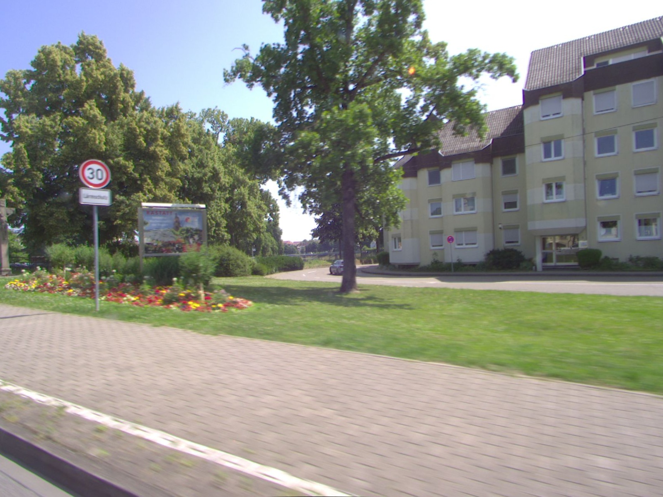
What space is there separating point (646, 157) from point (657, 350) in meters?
26.4

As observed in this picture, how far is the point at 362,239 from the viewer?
6911 centimetres

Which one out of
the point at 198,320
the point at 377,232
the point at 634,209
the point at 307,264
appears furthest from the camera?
the point at 377,232

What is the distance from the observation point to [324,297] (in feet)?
49.1

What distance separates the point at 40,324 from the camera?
7.28 m

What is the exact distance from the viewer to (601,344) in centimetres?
652

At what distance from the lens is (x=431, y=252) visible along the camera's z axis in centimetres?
3661

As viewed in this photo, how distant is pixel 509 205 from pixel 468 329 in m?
28.5

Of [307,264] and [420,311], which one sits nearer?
[420,311]

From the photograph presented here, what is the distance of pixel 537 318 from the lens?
9742 millimetres

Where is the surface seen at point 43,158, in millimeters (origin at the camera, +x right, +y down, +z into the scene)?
(-17273, -5164, 23871)

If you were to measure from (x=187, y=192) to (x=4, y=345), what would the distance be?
1147 inches

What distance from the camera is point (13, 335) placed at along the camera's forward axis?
6.45 m

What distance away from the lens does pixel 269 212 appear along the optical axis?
51521mm

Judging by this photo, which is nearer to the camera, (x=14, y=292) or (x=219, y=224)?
(x=14, y=292)

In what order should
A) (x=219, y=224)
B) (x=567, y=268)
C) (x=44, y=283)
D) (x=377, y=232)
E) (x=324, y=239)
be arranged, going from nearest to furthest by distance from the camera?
(x=44, y=283) < (x=567, y=268) < (x=219, y=224) < (x=324, y=239) < (x=377, y=232)

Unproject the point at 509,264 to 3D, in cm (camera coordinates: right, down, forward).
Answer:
(1319, 115, 3075)

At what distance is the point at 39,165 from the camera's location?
23.6m

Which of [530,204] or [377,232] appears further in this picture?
[377,232]

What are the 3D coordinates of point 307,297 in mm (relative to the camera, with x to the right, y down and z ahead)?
(-893, 1730, 14806)

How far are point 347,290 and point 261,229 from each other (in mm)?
27187

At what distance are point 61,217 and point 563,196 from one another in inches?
1258

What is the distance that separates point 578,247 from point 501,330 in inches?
1219
